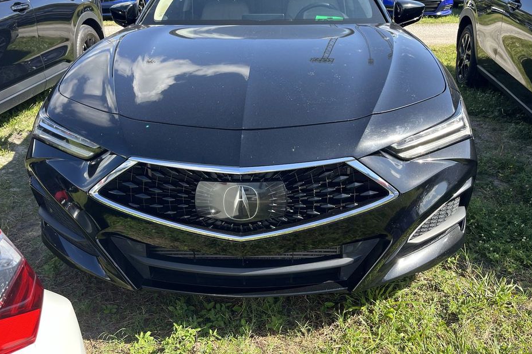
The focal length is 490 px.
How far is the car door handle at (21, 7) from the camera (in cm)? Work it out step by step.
Endpoints: (10, 7), (30, 7)
Physical size ≈ 16.9 cm
Size in the image = 30 − 10 = 20 px
Depth = focal length × physical size / size in the image = 490 × 16.9 / 20 = 414.1 cm
